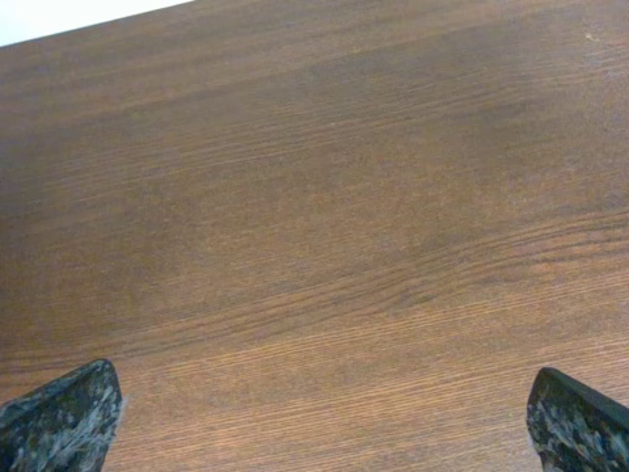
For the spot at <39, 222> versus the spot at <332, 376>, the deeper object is the spot at <39, 222>.
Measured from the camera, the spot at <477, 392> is 30 cm away.
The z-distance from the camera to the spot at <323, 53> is 46 cm.
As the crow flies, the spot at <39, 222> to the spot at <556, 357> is 47 cm.
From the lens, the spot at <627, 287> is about 32 cm away.
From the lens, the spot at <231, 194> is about 40 cm away.
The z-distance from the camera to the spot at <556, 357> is 30 cm.
